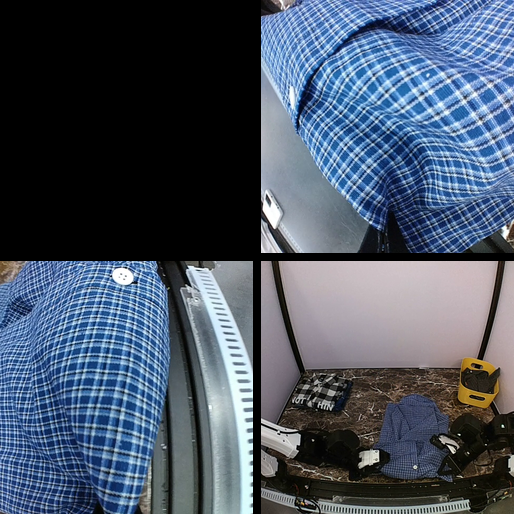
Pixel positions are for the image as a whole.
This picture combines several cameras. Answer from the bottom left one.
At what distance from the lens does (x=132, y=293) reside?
3.90 inches

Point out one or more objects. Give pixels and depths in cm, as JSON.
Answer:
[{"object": "cloth", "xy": [67, 395], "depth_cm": 8.7}, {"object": "white perforated strip", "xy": [241, 398], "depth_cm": 17.9}, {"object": "white button", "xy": [122, 276], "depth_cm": 10.0}]

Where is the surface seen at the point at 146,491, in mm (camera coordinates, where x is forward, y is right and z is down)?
(148, 19, 89)

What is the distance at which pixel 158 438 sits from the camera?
0.168m

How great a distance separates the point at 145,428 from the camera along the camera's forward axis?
0.081 metres

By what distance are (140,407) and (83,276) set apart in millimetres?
85

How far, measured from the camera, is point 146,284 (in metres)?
0.104

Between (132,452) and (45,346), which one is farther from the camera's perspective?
(45,346)

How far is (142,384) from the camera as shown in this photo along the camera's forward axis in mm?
87

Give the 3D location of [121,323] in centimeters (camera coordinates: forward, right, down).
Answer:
(9.2, -0.2, -3.2)

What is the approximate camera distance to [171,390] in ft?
0.607

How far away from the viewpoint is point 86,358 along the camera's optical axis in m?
0.088

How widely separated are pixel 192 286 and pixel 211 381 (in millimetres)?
152

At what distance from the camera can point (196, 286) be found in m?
0.245

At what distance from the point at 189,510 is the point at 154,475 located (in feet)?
0.156

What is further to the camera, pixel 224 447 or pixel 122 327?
pixel 224 447

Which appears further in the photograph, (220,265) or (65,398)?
(220,265)

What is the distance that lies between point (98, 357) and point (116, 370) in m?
0.011
